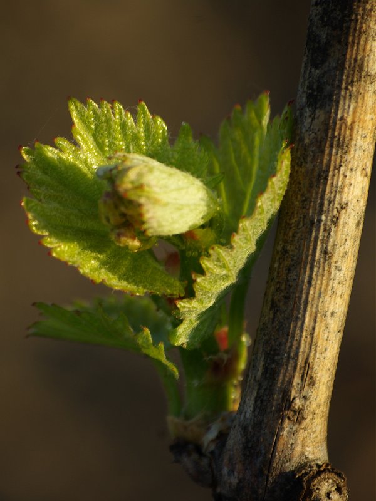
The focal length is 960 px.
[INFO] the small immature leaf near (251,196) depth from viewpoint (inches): 4.9
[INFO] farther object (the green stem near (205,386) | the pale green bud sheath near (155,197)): green stem
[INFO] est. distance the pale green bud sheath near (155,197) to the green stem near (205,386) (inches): 1.3
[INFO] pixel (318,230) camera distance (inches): 4.3
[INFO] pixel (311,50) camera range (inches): 4.3
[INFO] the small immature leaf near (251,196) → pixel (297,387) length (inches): 1.0
